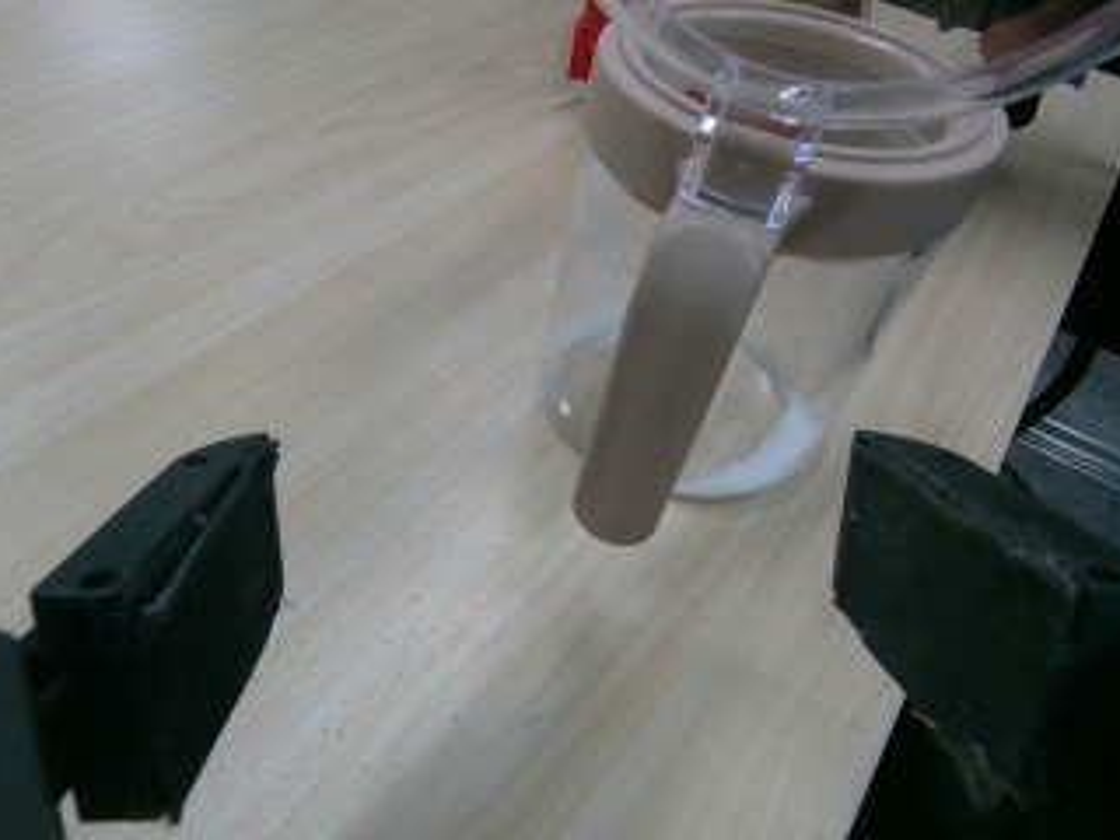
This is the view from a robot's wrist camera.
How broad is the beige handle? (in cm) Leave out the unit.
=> 1.7
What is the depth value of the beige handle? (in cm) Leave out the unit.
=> 11.5
